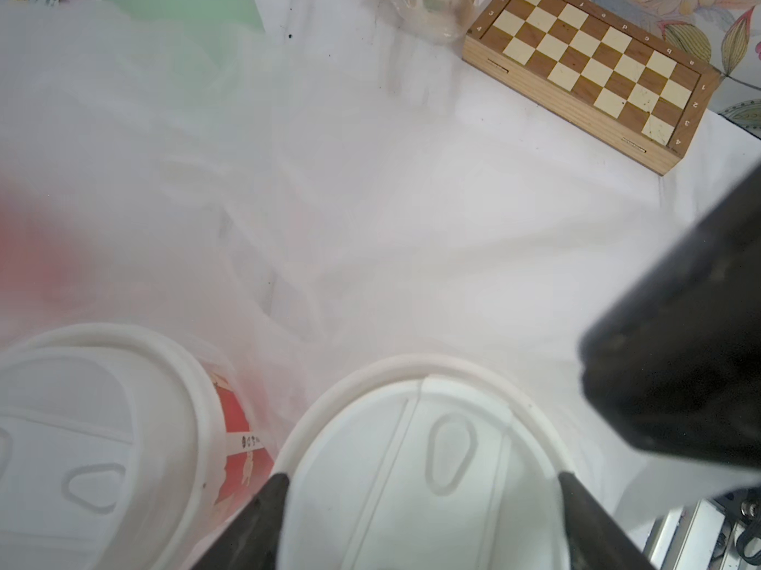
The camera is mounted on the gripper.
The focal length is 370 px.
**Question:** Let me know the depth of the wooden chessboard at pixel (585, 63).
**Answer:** Roughly 374 millimetres.

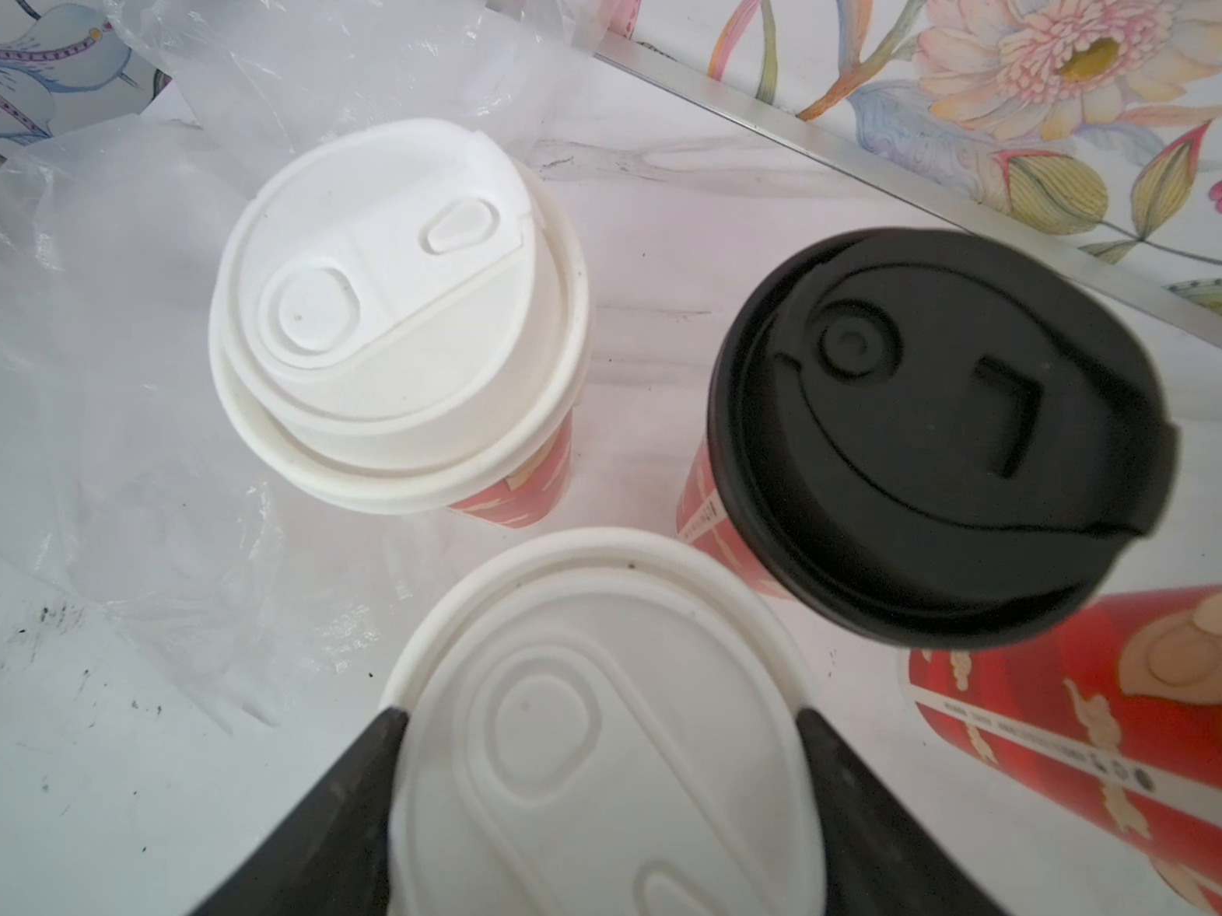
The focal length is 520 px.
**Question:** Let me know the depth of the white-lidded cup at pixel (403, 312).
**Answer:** Roughly 107 millimetres.

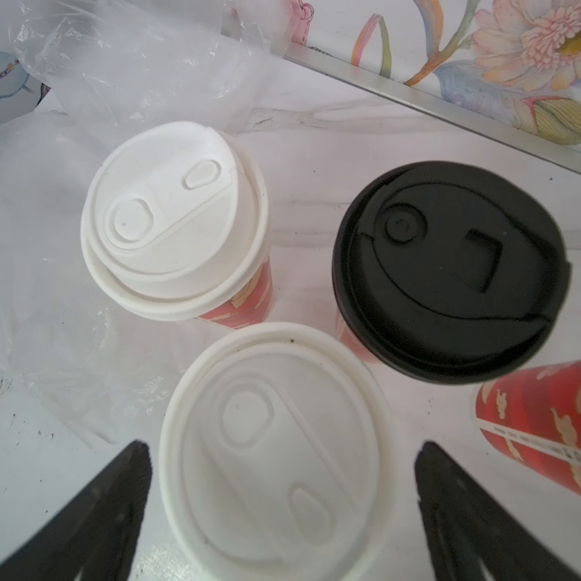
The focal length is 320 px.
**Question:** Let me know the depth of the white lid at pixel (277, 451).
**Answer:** Roughly 108 millimetres.

